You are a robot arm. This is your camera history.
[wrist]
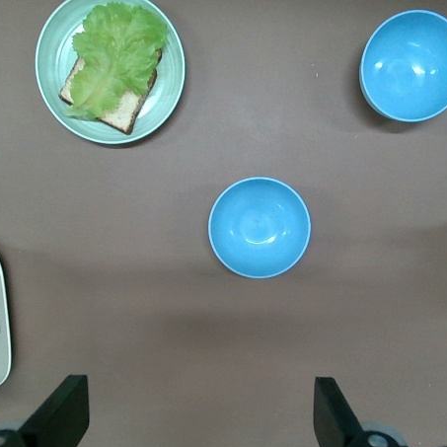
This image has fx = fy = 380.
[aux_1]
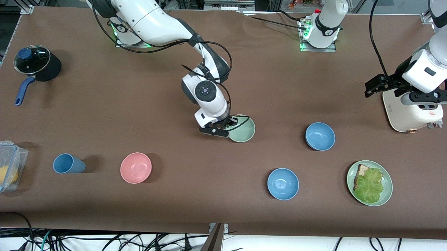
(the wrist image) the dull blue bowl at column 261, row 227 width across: 135 mm
